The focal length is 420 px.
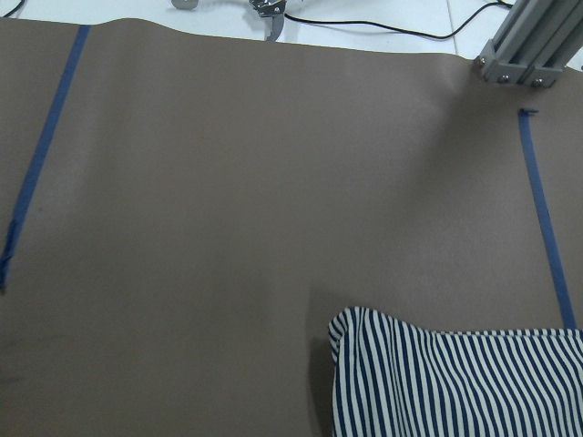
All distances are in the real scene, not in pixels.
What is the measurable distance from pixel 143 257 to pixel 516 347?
1.004 feet

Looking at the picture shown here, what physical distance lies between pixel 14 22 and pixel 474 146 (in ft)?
1.593

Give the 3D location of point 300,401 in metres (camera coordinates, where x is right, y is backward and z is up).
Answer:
(0.006, -0.309, -0.132)

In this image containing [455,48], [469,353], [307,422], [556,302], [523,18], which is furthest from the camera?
[455,48]

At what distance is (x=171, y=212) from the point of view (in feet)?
1.187

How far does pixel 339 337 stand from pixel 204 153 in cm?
20.1

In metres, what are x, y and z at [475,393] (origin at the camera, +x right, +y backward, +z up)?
(0.136, -0.312, -0.128)

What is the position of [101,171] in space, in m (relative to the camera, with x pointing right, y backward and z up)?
(-0.167, -0.371, 0.043)

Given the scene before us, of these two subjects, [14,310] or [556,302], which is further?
[556,302]

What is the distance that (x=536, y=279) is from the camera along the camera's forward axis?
1.193 feet

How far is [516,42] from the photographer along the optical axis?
42.6 cm

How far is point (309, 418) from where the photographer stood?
11.99 inches

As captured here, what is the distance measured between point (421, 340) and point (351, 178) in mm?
153

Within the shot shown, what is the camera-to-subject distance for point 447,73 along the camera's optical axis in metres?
0.458

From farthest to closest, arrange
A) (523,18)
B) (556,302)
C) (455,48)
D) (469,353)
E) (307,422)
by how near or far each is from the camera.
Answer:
(455,48) > (523,18) > (556,302) > (469,353) > (307,422)

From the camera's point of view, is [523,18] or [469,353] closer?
[469,353]

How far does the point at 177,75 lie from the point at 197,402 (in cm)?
30.5

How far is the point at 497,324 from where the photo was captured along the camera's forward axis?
0.342 m

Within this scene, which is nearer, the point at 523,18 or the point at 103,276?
the point at 103,276

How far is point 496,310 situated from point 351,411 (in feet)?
0.486

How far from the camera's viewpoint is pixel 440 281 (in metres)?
0.356

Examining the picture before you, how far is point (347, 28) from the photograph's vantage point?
19.74 inches

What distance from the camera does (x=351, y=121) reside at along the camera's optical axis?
1.376 feet
